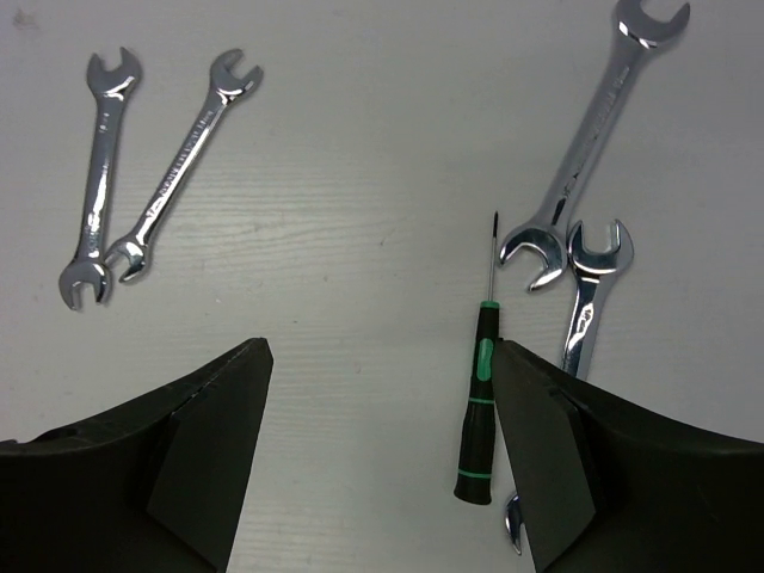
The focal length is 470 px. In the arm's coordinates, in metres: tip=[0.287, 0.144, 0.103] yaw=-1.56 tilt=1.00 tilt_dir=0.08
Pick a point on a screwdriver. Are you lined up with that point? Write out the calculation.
Screwdriver: at (479, 426)
Going straight down, the gripper lands at: (399, 351)
Offset right in the picture ≈ 0.039 m
Offset up in the picture ≈ -0.035 m
Picture right, in the arm's axes = (cos(yaw), sin(yaw)) = (cos(-1.56), sin(-1.56)) = (0.011, -1.000)
Picture up, in the arm's axes = (-sin(yaw), cos(yaw)) = (1.000, 0.011)
Move = offset right × picture right + offset up × picture up = 0.039 × (0.011, -1.000) + (-0.035) × (1.000, 0.011) = (-0.035, -0.039) m
New position = tip + move = (0.287, 0.144) + (-0.035, -0.039) = (0.252, 0.105) m
Distance to move = √((-0.035)² + (-0.039)²) = 0.052 m
Lined up (within 0.02 m)? 0.052 ≥ 0.02, so no
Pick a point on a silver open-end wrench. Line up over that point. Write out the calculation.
Silver open-end wrench: at (640, 35)
Going straight down, the gripper lands at: (399, 351)
Offset right in the picture ≈ 0.131 m
Offset up in the picture ≈ 0.168 m
Picture right, in the arm's axes = (cos(yaw), sin(yaw)) = (cos(-1.56), sin(-1.56)) = (0.011, -1.000)
Picture up, in the arm's axes = (-sin(yaw), cos(yaw)) = (1.000, 0.011)
Move = offset right × picture right + offset up × picture up = 0.131 × (0.011, -1.000) + 0.168 × (1.000, 0.011) = (0.169, -0.129) m
New position = tip + move = (0.287, 0.144) + (0.169, -0.129) = (0.456, 0.015) m
Distance to move = √(0.169² + (-0.129)²) = 0.213 m
Lined up before the move (within 0.02 m)? 0.213 ≥ 0.02, so no
